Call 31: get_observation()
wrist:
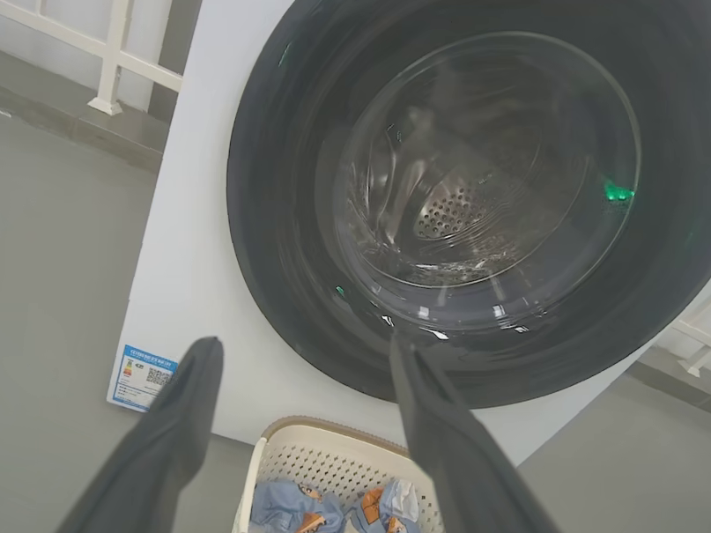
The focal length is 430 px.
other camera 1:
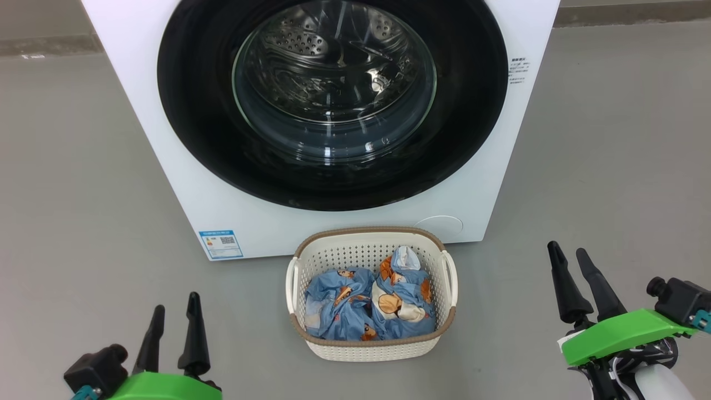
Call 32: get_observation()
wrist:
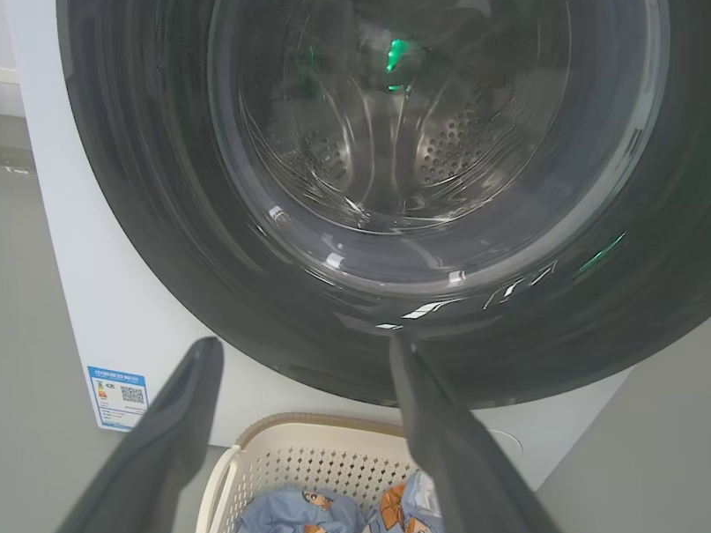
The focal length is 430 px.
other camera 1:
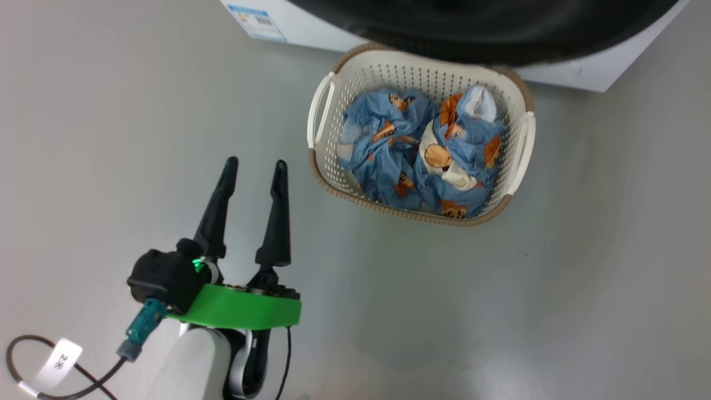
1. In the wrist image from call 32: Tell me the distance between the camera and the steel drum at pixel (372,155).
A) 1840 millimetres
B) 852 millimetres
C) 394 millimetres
C)
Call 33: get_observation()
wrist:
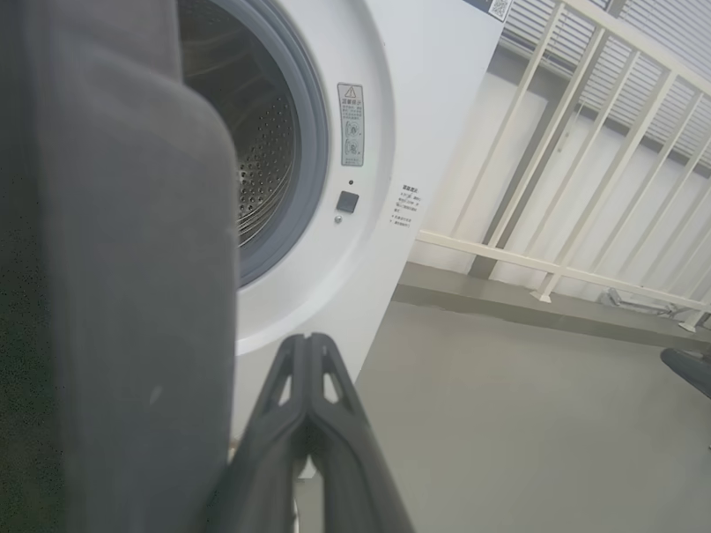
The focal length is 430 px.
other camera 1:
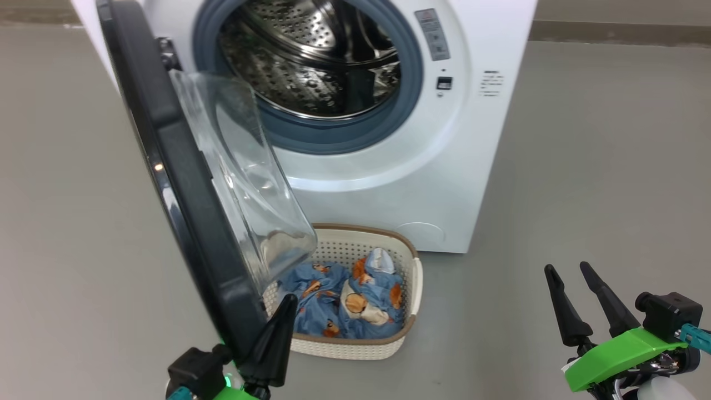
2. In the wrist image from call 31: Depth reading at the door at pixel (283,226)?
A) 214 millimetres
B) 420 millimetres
B)
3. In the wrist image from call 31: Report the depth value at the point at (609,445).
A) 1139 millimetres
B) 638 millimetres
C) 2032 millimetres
A)
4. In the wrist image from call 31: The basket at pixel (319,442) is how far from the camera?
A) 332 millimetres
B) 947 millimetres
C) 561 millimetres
C)
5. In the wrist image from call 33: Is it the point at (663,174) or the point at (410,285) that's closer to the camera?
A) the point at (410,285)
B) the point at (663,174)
A)
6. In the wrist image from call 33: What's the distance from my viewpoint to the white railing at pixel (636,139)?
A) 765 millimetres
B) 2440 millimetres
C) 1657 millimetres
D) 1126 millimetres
C)
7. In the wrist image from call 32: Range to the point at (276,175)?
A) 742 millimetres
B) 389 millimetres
B)
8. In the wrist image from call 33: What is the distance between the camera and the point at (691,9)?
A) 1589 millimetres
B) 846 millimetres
A)
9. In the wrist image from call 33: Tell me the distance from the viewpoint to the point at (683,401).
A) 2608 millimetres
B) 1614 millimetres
B)
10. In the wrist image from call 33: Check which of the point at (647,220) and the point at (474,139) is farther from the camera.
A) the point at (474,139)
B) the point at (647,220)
B)
